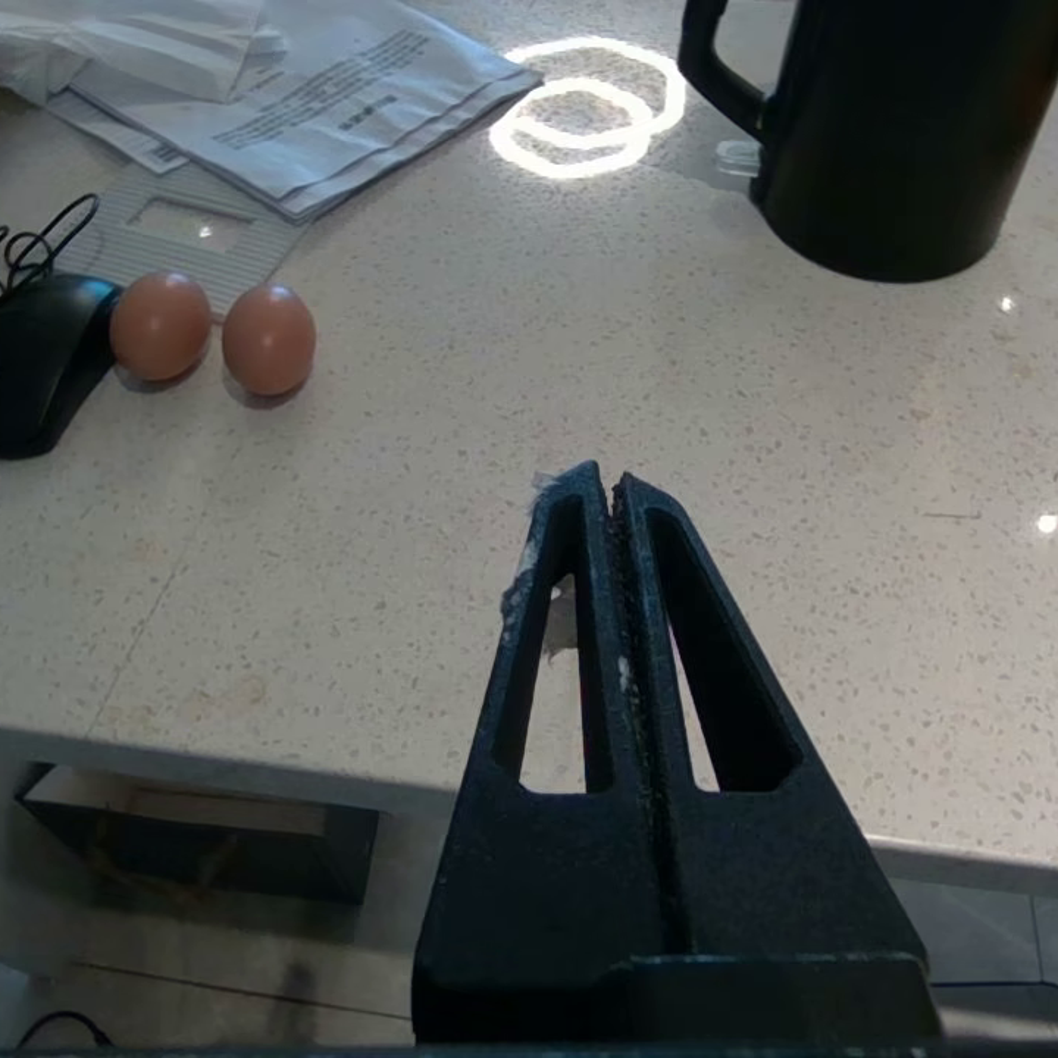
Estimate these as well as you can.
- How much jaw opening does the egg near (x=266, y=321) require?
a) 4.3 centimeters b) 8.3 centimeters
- a
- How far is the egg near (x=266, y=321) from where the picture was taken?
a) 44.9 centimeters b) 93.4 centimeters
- a
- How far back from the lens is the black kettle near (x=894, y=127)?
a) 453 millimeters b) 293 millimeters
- a
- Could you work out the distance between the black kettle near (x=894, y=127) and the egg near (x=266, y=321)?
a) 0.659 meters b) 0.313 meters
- b
